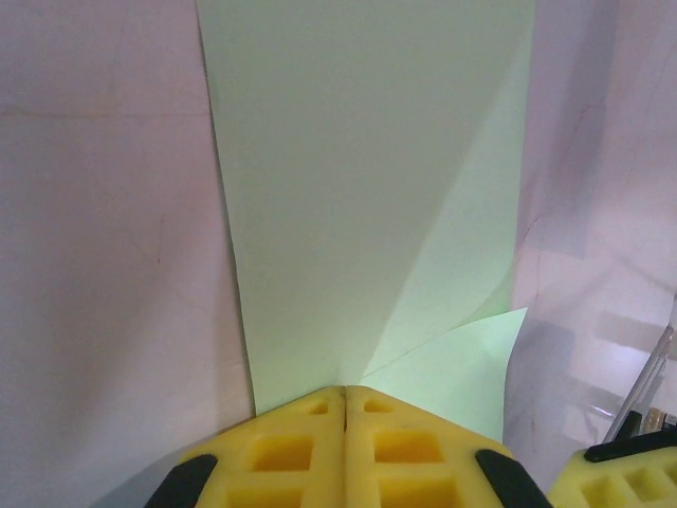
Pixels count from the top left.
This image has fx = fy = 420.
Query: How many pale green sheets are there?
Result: One
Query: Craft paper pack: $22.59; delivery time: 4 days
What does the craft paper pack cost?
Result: $22.59
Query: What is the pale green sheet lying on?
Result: A pale pinkish surface
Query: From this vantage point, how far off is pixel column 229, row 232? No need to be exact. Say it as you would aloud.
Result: three inches
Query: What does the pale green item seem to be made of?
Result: It seems to be made of paper.
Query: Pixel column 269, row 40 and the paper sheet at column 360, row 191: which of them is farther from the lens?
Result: the paper sheet at column 360, row 191
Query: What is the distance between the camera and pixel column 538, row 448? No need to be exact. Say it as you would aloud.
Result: nine inches
